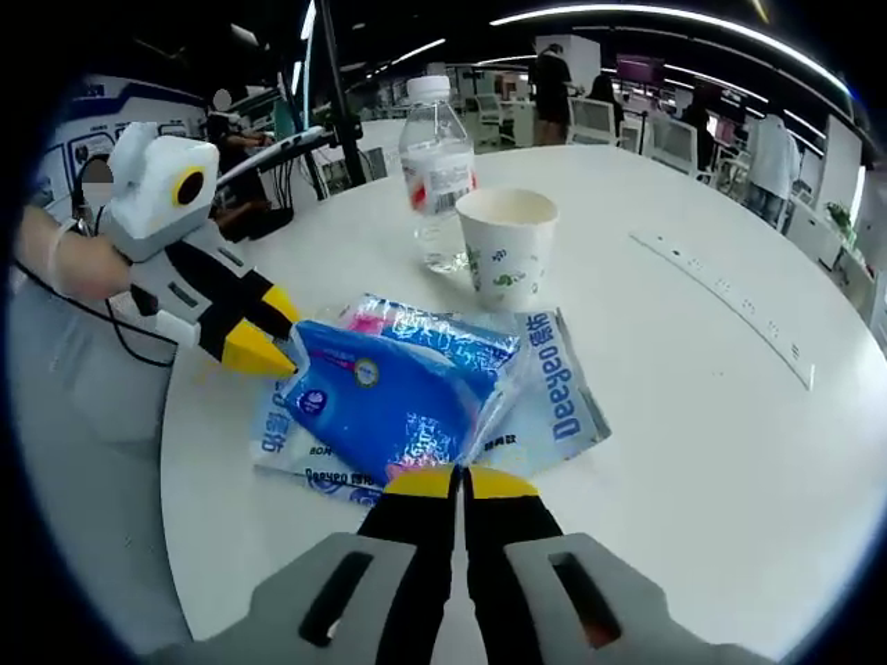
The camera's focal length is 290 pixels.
Q: I'd like to know the distance between the long white power strip at (x=672, y=252) and the white paper cup at (x=496, y=256).
A. 424 mm
B. 257 mm
A: B
Q: I'm wondering whether the white paper cup at (x=496, y=256) is less wide than 40 mm.
A. No
B. Yes
A: A
